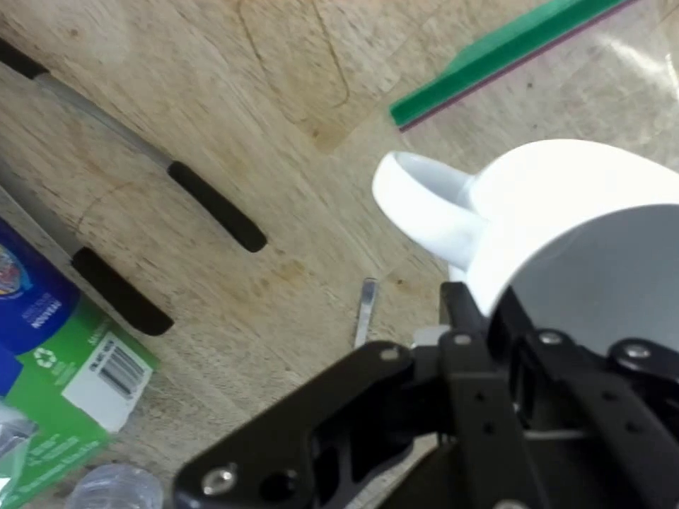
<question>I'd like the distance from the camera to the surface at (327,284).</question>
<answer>Roughly 0.353 m.</answer>
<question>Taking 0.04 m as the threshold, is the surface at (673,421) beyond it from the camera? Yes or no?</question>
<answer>yes</answer>
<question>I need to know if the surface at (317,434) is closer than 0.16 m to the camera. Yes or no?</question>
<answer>yes</answer>
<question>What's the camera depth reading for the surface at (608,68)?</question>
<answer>0.305 m, roughly.</answer>
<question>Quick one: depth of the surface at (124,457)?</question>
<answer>About 0.401 m from the camera.</answer>
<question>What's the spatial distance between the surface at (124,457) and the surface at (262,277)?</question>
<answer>Straight line: 0.183 m.</answer>
